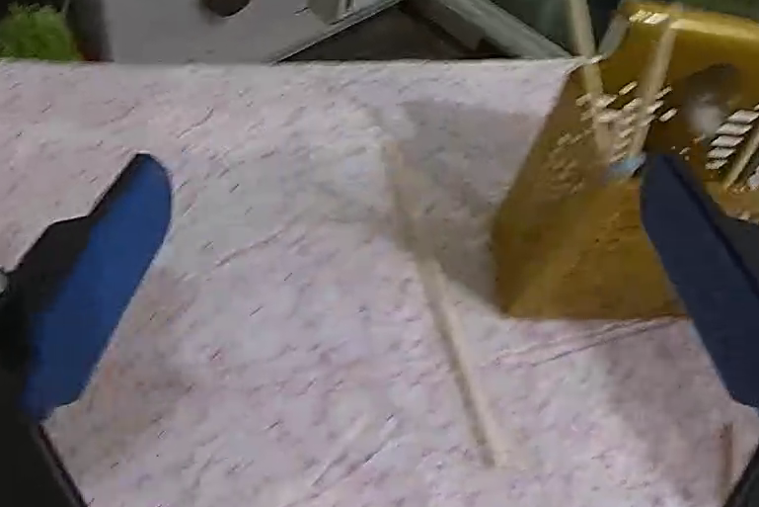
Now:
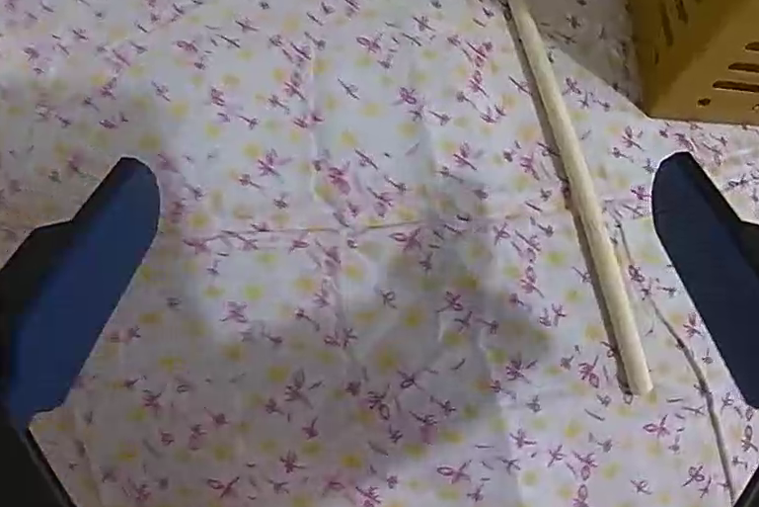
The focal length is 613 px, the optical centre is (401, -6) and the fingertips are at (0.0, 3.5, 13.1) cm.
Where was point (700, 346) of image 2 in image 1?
[534, 443]
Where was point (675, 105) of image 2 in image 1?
[523, 310]
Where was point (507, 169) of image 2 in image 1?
[418, 349]
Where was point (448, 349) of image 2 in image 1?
[388, 441]
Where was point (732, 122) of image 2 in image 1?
[562, 317]
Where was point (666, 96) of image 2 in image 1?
[513, 308]
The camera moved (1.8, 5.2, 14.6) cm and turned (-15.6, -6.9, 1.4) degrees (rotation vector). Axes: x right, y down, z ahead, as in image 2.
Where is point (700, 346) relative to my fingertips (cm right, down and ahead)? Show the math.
In image 1: (534, 443)
Lens distortion: too large to triangulate
Depth by eye: about 13.8 cm
Right of the camera: about 8.5 cm
Down from the camera: about 10.1 cm
Offset = (right, down, depth) - fingertips = (8.5, 10.1, 13.8) - (0.0, 3.5, 13.1) = (8.5, 6.6, 0.7) cm
Between the fingers? no
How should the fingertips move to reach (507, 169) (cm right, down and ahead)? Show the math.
In image 1: (418, 349)
Lens distortion: too large to triangulate
Depth by eye: about 17.0 cm
Right of the camera: about 3.1 cm
Down from the camera: about 5.1 cm
Offset = (right, down, depth) - fingertips = (3.1, 5.1, 17.0) - (0.0, 3.5, 13.1) = (3.1, 1.6, 3.9) cm
Between the fingers? no
